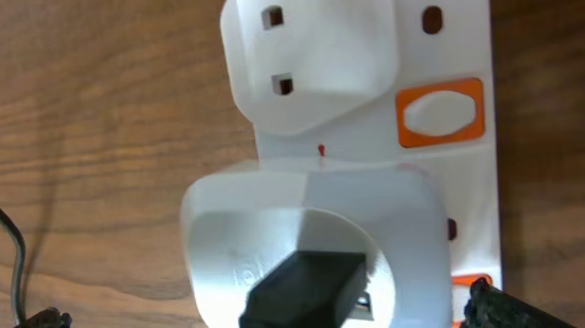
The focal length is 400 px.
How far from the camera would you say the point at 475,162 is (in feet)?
0.359

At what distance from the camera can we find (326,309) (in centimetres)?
6.4

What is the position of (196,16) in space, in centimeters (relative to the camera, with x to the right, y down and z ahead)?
(-3.7, -5.6, 15.2)

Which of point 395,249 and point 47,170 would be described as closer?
point 395,249

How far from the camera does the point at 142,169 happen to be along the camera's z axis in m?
0.176

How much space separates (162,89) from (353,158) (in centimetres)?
9.2

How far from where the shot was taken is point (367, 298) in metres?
0.086

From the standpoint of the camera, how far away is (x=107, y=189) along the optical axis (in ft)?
0.609

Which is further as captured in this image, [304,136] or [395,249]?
[304,136]

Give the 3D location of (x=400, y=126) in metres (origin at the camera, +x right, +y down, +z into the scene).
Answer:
(0.028, -0.010, 0.109)

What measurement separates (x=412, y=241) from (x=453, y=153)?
3.5cm

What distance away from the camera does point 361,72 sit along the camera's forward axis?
10.6 centimetres

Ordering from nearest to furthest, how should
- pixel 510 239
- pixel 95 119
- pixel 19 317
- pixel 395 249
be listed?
pixel 395 249
pixel 510 239
pixel 95 119
pixel 19 317

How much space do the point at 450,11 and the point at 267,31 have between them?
0.046 metres

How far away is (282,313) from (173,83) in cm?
12.4

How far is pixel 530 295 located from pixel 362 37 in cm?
9.9

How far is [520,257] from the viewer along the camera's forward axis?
0.433 ft

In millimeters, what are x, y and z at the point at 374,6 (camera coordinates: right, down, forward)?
(20, -39, 102)

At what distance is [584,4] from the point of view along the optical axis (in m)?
0.115

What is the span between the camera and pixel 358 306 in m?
0.087

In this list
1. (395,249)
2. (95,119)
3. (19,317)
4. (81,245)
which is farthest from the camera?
(19,317)

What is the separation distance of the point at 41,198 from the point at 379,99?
0.623ft
